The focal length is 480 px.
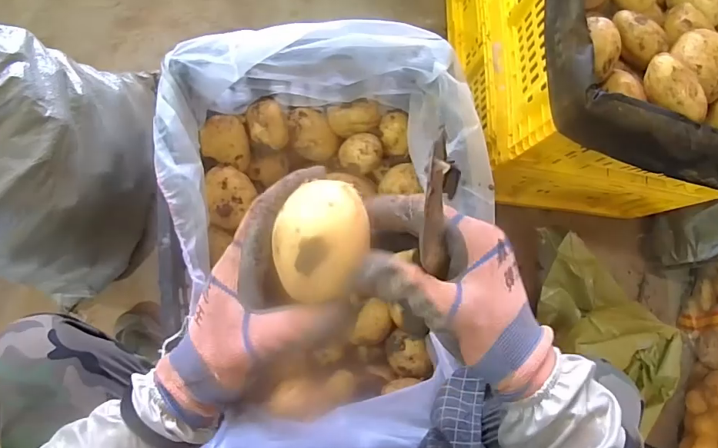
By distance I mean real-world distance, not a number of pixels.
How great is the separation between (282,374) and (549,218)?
541mm

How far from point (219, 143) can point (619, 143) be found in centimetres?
49.5

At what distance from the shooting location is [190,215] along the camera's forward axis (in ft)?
1.665

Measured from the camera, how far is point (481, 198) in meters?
0.527

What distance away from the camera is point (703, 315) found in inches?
29.53

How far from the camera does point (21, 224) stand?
0.438 m

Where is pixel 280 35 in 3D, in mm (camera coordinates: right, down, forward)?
(-89, -218, 510)

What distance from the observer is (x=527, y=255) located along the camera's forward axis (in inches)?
32.06

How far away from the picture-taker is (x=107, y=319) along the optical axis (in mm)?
729

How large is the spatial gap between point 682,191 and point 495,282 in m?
0.534

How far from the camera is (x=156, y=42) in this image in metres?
0.843

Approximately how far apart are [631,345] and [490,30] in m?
0.538

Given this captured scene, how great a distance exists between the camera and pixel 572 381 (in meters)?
0.261

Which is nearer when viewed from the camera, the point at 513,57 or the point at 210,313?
the point at 210,313

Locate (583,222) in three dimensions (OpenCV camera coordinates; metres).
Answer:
(0.435, -0.008, 0.849)

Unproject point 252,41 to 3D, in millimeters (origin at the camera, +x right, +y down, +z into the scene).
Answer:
(-118, -208, 501)

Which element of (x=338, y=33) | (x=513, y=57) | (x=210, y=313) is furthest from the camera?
(x=513, y=57)

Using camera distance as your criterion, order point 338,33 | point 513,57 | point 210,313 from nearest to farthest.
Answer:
1. point 210,313
2. point 338,33
3. point 513,57

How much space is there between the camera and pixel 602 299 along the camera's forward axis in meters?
0.701

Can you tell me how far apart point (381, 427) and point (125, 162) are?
48.2cm

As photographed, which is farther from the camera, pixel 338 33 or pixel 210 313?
pixel 338 33

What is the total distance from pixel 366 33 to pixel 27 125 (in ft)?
1.273
